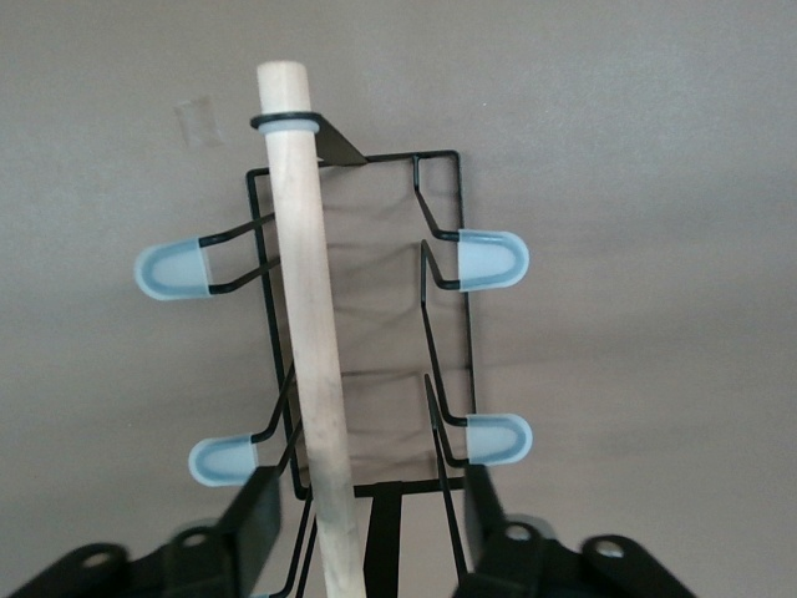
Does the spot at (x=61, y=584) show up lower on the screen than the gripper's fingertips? Yes.
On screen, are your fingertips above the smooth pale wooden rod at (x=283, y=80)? No.
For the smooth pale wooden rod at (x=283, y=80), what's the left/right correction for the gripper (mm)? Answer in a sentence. Measured sideways from the fingers, the position of the smooth pale wooden rod at (x=283, y=80) is 21 mm to the left.
